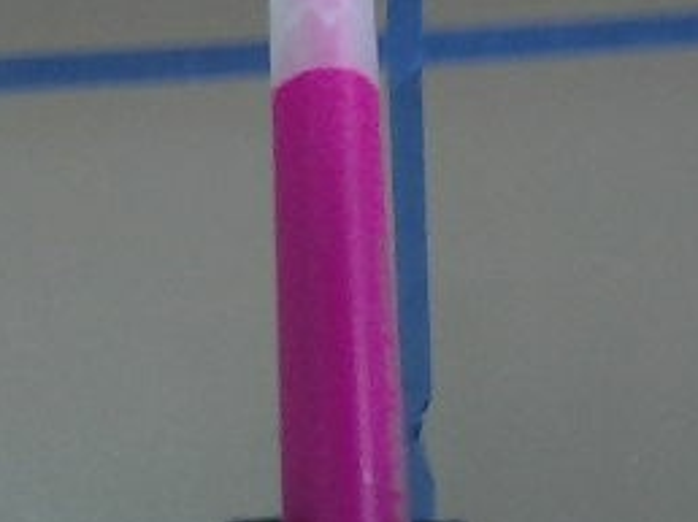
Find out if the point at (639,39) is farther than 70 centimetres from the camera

No.

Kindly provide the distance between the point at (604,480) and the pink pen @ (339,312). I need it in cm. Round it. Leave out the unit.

26

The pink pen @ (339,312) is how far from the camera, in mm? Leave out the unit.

158

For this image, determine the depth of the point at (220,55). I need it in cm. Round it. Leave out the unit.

34

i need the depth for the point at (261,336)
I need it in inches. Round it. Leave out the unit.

14

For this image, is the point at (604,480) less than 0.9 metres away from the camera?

Yes.

